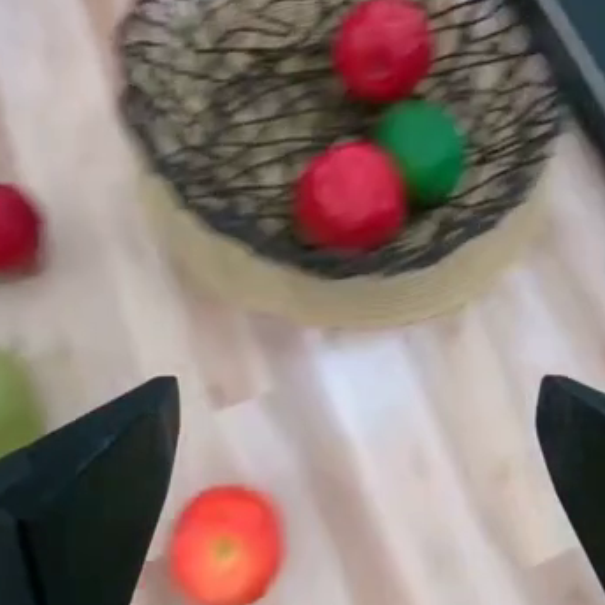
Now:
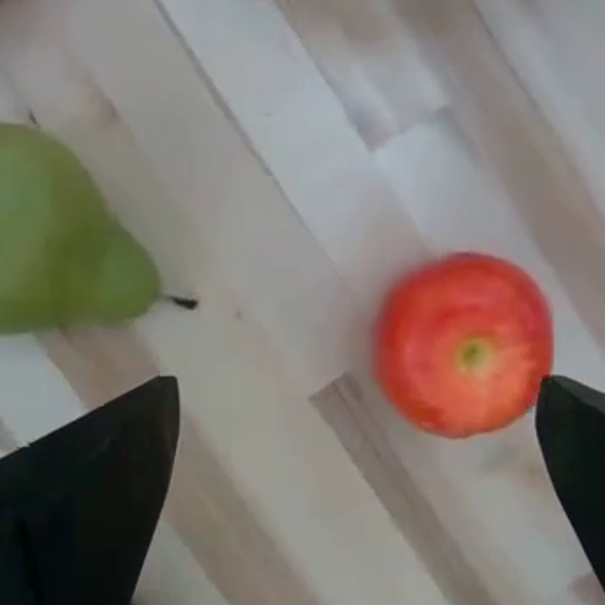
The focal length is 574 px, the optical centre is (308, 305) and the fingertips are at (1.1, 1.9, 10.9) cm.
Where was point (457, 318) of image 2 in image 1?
[221, 524]
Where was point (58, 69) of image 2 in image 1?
[45, 321]
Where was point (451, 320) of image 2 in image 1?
[217, 524]
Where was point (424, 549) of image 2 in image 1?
out of view
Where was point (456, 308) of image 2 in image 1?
[222, 517]
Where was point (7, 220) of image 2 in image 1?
out of view
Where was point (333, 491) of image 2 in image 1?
out of view
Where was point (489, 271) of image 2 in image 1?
[251, 500]
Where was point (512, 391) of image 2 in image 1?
[246, 583]
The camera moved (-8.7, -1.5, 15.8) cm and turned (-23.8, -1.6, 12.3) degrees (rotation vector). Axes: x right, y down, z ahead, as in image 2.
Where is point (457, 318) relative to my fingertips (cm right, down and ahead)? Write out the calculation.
In image 1: (221, 524)
Lens distortion: small
Without the rotation = (221, 524) rotated by (23.8, 1.6, -12.3) degrees = (263, 288)
Parallax in x = 263 - 457 = -194 px
Pixels from centre = 263 - 308 = -45 px
Depth = (focal length * move right - pixels from centre * move ahead) / parallax = (574 * (-8.7) - (-45) * 15.8) / (-194) = (-4993.8 - (-711)) / (-194) = -4282.8 / (-194) = 22.1 cm
Right of the camera = (x - centre x) * depth / focal length = (457 - 308) * 22.1 / 574 = 5.7 cm
Down from the camera = (y - centre y) * depth / focal length = (318 - 305) * 22.1 / 574 = 0.5 cm
From the fingertips = (right, down, depth) - fingertips = (5.7, 0.5, 22.1) - (1.1, 1.9, 10.9) = (4.6, -1.4, 11.2) cm
Between the fingers? no
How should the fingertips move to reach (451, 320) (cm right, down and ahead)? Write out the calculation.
In image 1: (217, 524)
Lens distortion: small
Without the rotation = (217, 524) rotated by (23.8, 1.6, -12.3) degrees = (260, 289)
Parallax in x = 260 - 451 = -191 px
Pixels from centre = 260 - 308 = -48 px
Depth = (focal length * move right - pixels from centre * move ahead) / parallax = (574 * (-8.7) - (-48) * 15.8) / (-191) = (-4993.8 - (-758.4)) / (-191) = -4235.4 / (-191) = 22.2 cm
Right of the camera = (x - centre x) * depth / focal length = (451 - 308) * 22.2 / 574 = 5.5 cm
Down from the camera = (y - centre y) * depth / focal length = (320 - 305) * 22.2 / 574 = 0.6 cm
From the fingertips = (right, down, depth) - fingertips = (5.5, 0.6, 22.2) - (1.1, 1.9, 10.9) = (4.4, -1.3, 11.3) cm
Between the fingers? no
